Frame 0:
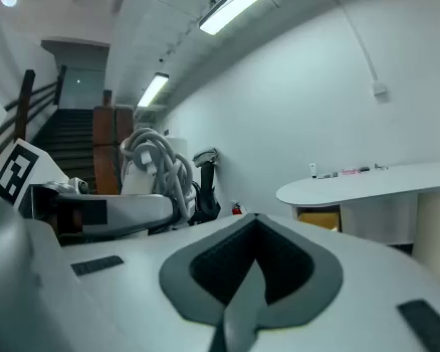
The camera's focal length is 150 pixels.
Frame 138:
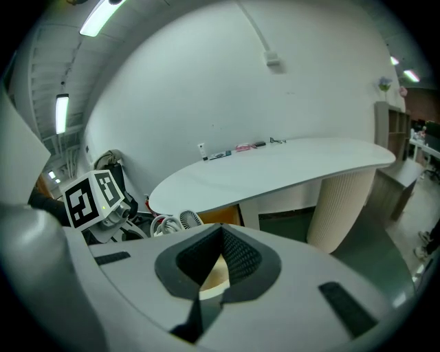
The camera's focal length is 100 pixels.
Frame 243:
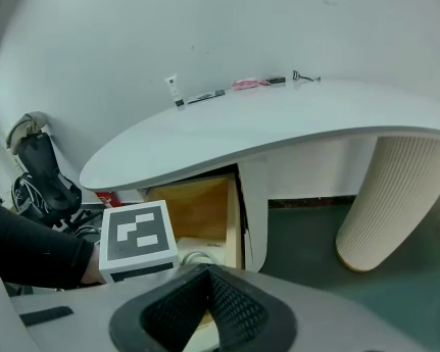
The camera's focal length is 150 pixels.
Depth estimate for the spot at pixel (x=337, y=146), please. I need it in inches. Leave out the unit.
27

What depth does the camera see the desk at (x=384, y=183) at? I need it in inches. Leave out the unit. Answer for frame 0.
19

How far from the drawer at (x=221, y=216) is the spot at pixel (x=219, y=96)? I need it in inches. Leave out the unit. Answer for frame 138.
28

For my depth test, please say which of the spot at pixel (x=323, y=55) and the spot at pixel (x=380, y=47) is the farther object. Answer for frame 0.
spot at pixel (x=323, y=55)

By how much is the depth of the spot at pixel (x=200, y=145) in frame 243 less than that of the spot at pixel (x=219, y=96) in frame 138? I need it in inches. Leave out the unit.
16

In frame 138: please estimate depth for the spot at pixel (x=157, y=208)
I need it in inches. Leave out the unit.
11

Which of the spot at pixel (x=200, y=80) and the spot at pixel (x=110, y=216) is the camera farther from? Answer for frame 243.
spot at pixel (x=200, y=80)

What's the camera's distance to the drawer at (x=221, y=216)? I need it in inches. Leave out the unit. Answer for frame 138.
17

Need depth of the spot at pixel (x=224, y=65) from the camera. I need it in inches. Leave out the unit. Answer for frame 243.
22

